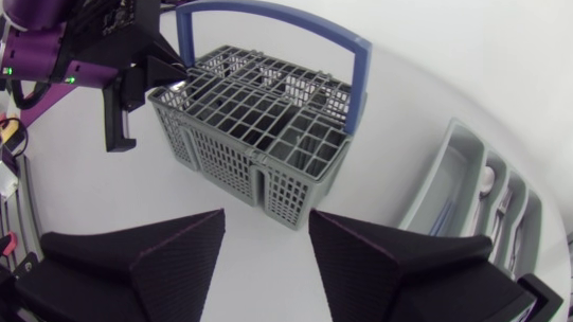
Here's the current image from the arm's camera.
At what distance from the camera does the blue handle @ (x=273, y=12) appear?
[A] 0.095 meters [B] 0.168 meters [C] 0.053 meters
B
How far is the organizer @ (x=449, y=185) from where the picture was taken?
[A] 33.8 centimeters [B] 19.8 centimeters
A
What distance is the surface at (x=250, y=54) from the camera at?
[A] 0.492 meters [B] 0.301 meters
B
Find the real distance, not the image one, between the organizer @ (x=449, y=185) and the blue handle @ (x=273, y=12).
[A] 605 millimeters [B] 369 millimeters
B
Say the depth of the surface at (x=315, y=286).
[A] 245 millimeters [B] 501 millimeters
A
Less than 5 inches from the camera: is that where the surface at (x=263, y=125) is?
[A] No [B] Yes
A
